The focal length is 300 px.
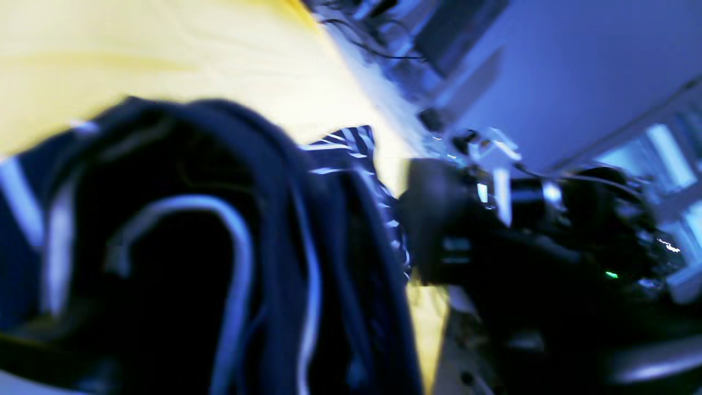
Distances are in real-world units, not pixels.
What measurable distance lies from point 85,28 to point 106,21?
0.085 feet

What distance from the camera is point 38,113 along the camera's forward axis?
159 mm

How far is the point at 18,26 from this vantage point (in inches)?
6.94

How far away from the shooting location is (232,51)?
0.351 metres

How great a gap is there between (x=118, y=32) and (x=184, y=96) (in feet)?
0.213

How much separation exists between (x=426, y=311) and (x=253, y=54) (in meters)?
0.383

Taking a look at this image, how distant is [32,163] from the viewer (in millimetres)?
137

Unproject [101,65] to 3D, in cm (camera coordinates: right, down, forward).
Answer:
(-18.0, -9.5, 20.6)

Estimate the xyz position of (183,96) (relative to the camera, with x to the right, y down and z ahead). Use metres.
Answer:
(-0.149, -0.090, 0.254)

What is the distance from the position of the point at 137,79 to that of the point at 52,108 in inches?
2.71

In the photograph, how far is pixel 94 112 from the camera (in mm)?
185

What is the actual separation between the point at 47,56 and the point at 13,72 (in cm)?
2.6

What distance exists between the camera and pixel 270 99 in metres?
0.354

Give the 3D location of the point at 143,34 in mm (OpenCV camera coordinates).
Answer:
(-185, -144, 255)

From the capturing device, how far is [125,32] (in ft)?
0.789

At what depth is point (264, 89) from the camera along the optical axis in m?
0.355

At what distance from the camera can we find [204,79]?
11.11 inches

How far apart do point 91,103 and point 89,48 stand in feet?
0.177
